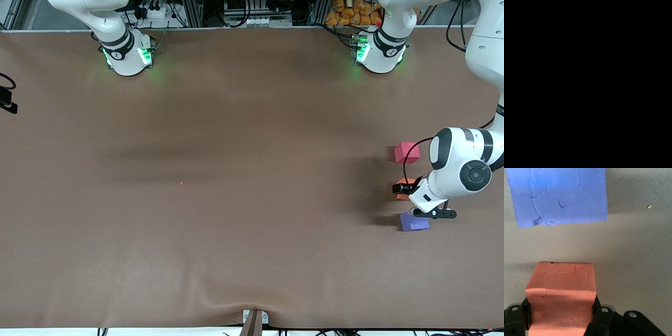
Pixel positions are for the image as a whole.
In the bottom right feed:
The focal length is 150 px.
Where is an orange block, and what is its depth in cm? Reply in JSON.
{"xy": [561, 285], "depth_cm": 12.9}
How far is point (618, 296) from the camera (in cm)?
18.5
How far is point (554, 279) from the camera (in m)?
0.139
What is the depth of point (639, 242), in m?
0.161
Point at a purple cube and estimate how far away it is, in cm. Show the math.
Position in the image: (556, 187)
Edges: (510, 189), (605, 184)
Apparent size = √((605 − 510)² + (189 − 184)²) = 95 px
Physical size ≈ 5.9 cm
Depth = focal length × physical size / apparent size = 150 × 5.9 / 95 = 9.3 cm
